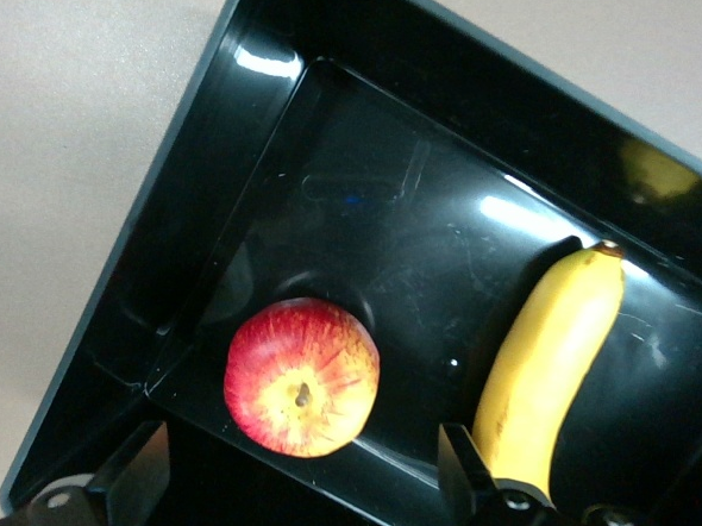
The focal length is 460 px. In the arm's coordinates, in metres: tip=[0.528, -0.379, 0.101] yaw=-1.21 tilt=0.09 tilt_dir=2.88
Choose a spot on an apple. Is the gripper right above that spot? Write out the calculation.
Apple: pixel (300, 383)
Spot straight below the gripper: (312, 404)
Offset right in the image ≈ -0.005 m
Offset up in the image ≈ 0.008 m
Image right, in the arm's axes = (cos(yaw), sin(yaw)) = (cos(-1.21), sin(-1.21)) = (0.353, -0.936)
Image up, in the arm's axes = (-sin(yaw), cos(yaw)) = (0.936, 0.353)
Move = offset right · image right + offset up · image up = -0.005 · (0.353, -0.936) + 0.008 · (0.936, 0.353) = (0.006, 0.008) m
Goal = tip + move = (0.528, -0.379) + (0.006, 0.008) = (0.534, -0.371) m
Distance to move = √(0.006² + 0.008²) = 0.010 m
Lined up (within 0.02 m)? 0.010 < 0.02, so yes
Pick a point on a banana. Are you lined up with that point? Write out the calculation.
Banana: pixel (559, 330)
Spot straight below the gripper: (312, 404)
Offset right in the image ≈ 0.115 m
Offset up in the image ≈ 0.025 m
Image right, in the arm's axes = (cos(yaw), sin(yaw)) = (cos(-1.21), sin(-1.21)) = (0.353, -0.936)
Image up, in the arm's axes = (-sin(yaw), cos(yaw)) = (0.936, 0.353)
Move = offset right · image right + offset up · image up = 0.115 · (0.353, -0.936) + 0.025 · (0.936, 0.353) = (0.064, -0.099) m
Goal = tip + move = (0.528, -0.379) + (0.064, -0.099) = (0.592, -0.478) m
Distance to move = √(0.064² + (-0.099)²) = 0.118 m
Lined up (within 0.02 m)? 0.118 ≥ 0.02, so no
